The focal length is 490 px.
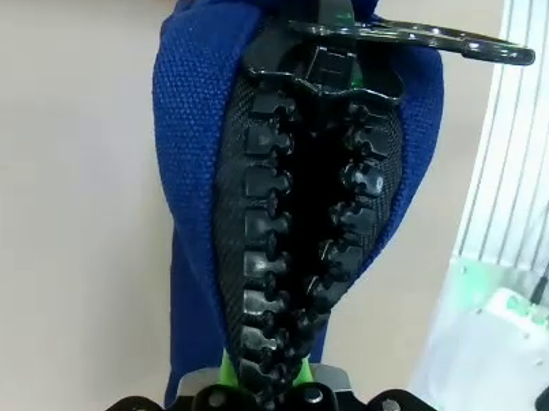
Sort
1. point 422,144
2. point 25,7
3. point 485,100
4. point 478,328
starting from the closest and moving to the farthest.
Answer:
point 422,144 → point 25,7 → point 485,100 → point 478,328

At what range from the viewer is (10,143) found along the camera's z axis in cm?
29.6

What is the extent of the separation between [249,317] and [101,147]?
0.246m

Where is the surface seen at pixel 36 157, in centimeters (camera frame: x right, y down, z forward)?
(-15.8, -3.2, 30.2)

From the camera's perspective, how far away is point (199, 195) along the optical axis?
98 millimetres

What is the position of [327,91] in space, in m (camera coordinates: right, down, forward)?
(0.011, -0.022, 0.094)

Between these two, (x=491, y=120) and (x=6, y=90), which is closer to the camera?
(x=6, y=90)

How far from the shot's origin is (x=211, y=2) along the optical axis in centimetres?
10.9

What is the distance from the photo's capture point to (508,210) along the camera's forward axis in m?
0.543

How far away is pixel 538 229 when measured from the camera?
55.7cm

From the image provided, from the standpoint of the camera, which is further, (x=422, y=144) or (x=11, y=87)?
(x=11, y=87)

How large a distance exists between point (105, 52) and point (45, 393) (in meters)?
0.253

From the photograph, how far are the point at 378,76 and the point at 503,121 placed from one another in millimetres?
499

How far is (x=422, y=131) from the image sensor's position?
108 millimetres

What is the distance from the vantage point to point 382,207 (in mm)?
101

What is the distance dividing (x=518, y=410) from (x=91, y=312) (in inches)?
15.08

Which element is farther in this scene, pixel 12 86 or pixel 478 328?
pixel 478 328

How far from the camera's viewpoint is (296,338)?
102 mm

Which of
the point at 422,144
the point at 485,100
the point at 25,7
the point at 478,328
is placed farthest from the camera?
the point at 478,328

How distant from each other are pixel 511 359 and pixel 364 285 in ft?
0.687

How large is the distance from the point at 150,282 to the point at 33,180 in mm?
107

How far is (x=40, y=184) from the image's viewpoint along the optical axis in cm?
30.5

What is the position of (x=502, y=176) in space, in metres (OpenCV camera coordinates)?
(0.266, -0.032, 0.536)
